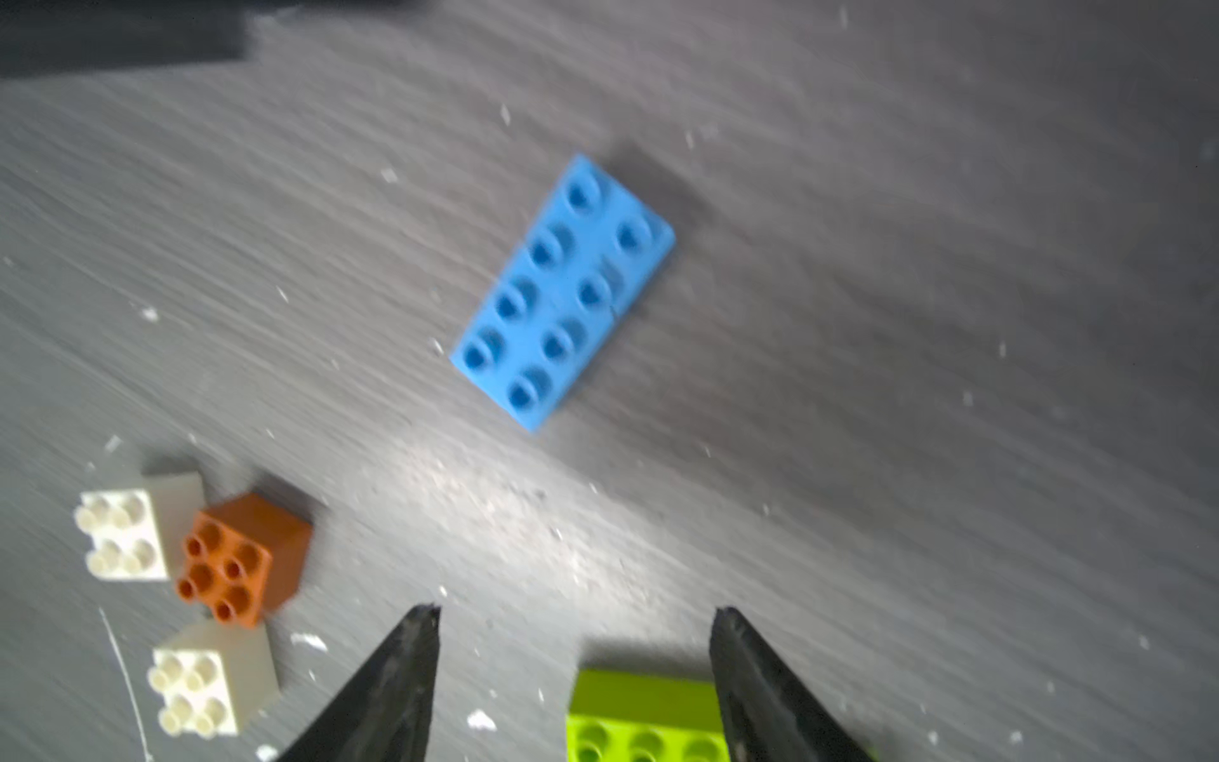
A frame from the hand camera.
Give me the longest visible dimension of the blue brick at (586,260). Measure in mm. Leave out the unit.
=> 62
